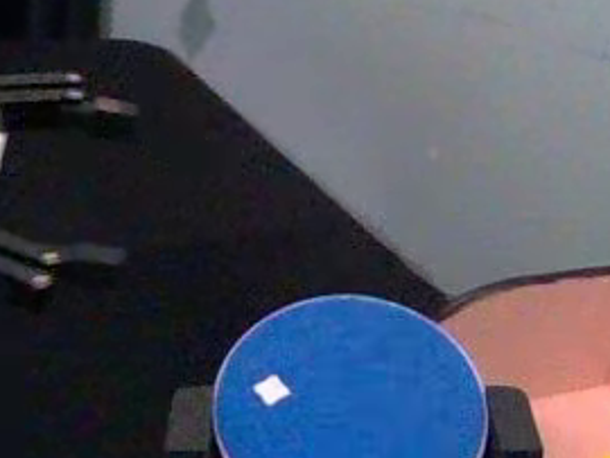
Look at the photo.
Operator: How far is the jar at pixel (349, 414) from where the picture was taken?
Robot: 0.152 m
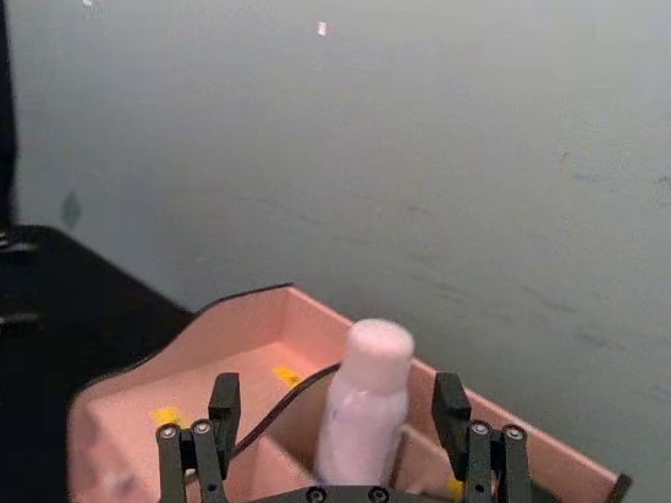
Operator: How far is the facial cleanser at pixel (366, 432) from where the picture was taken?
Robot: 0.253 m
